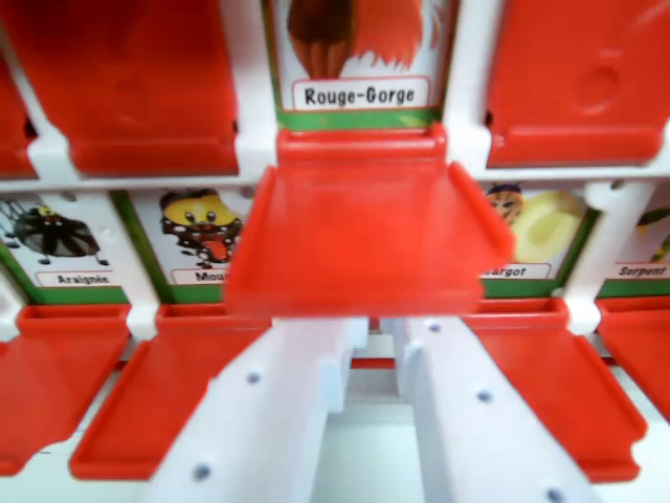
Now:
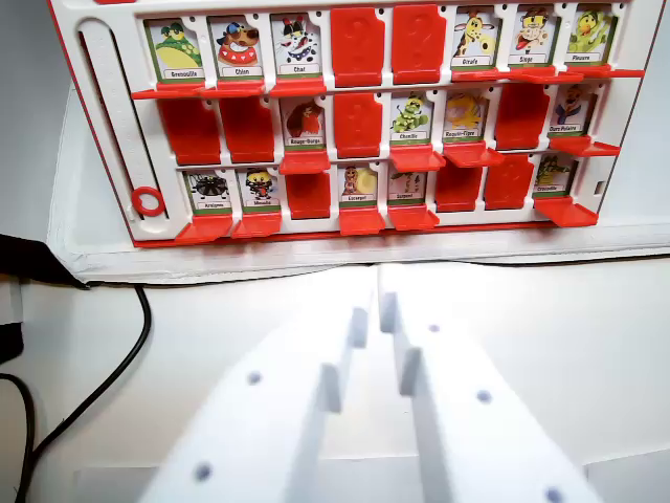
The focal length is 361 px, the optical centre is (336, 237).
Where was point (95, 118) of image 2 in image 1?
out of view
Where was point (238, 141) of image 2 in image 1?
[83, 96]
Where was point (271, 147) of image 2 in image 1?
[224, 119]
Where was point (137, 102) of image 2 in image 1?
out of view
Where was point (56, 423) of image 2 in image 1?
out of view
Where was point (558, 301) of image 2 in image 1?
out of view
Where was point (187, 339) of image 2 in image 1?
out of view
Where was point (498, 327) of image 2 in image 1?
out of view
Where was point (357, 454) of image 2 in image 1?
out of view
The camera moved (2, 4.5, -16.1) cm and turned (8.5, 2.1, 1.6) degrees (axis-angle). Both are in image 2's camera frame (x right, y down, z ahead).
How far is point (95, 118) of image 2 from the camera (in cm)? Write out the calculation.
Same point in image 1: out of view, so can't triangulate
Depth by eye ≈ 20.5 cm
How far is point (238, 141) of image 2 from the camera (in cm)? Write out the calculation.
Same point in image 1: (83, 96)
Lens distortion: small
Corrected for the turn = (83, 96) rotated by (-8.5, -2.1, -1.6) degrees = (72, 159)
Parallax in x = 72 - 238 = -166 px
Pixels from centre = 72 - 336 = -264 px
Depth = (focal length × move right - pixels from centre × move ahead) / parallax = (361 × 2 - (-264) × (-16.1)) / (-166) = (722 - 4250.4) / (-166) = -3528.4 / (-166) = 21.3 cm
